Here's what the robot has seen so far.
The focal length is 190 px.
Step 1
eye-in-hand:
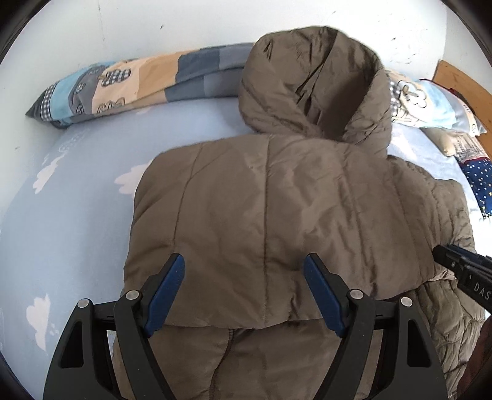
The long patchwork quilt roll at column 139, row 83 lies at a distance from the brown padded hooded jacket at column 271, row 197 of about 51 centimeters.
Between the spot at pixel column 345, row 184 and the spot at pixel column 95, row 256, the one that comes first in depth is the spot at pixel column 345, row 184.
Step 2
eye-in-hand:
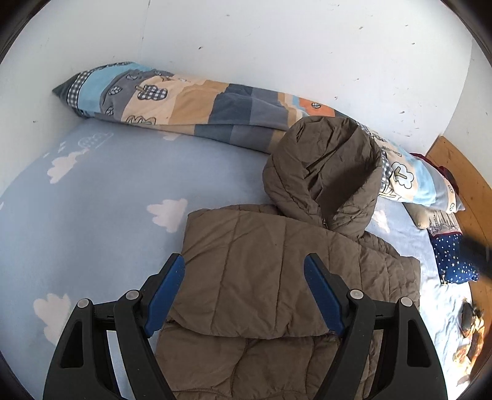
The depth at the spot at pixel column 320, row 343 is 20 centimeters.
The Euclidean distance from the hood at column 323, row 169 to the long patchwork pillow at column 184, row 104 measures 42 centimeters.
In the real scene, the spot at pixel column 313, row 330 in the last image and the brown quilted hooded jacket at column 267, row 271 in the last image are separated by 10 centimeters, point to point.
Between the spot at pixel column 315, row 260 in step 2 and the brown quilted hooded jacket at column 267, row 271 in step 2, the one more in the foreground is the spot at pixel column 315, row 260 in step 2.
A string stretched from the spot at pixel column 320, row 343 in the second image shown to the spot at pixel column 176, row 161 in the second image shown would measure 48 centimeters.
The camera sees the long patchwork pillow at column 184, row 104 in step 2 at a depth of 48 centimeters.
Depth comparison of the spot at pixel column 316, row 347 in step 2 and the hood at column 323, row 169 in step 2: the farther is the hood at column 323, row 169 in step 2.
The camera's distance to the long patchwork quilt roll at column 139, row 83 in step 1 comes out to 38 centimeters.
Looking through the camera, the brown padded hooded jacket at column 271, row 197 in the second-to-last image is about 15 centimeters away.
